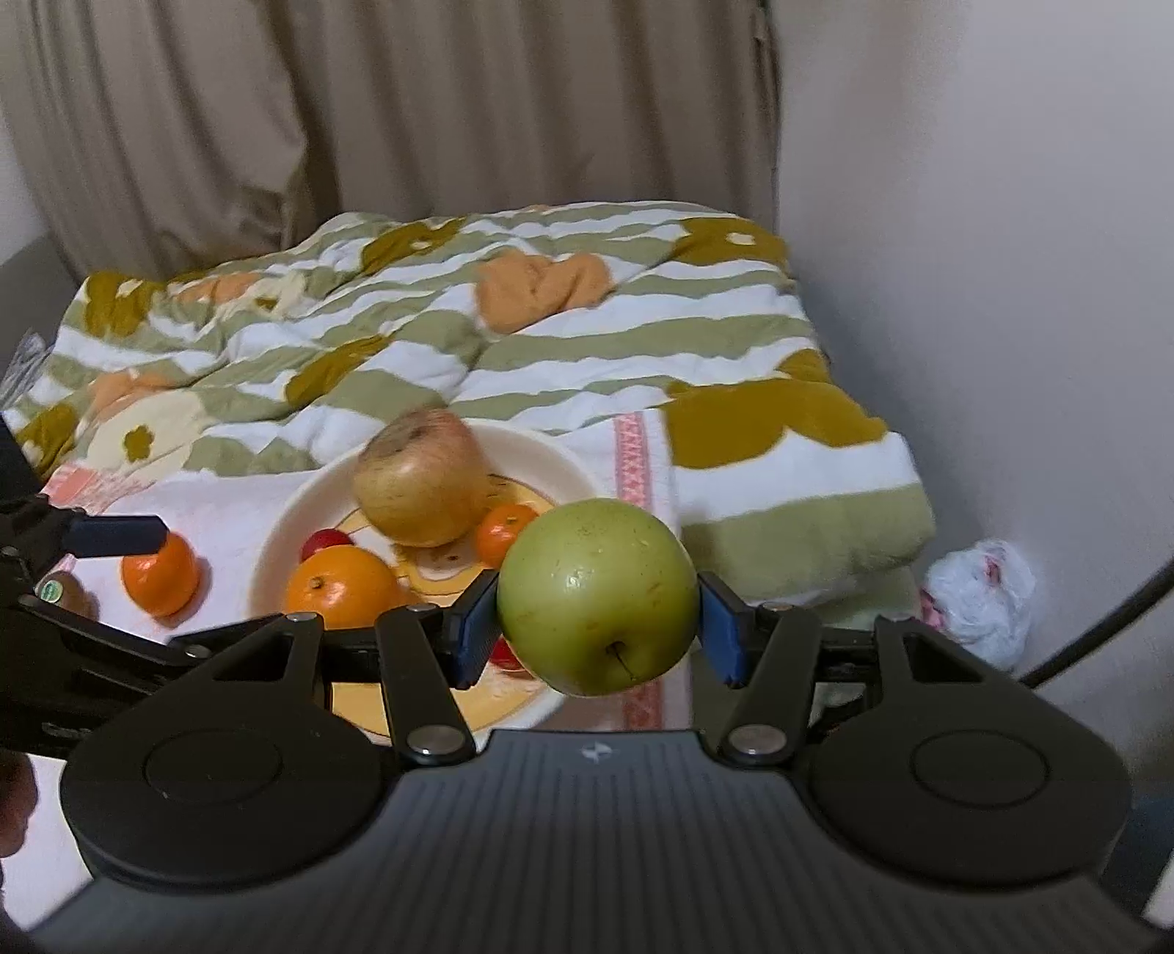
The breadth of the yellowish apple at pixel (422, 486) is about 0.067 m.
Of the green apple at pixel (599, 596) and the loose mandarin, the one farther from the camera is the loose mandarin.
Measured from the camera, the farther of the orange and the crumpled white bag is the crumpled white bag.
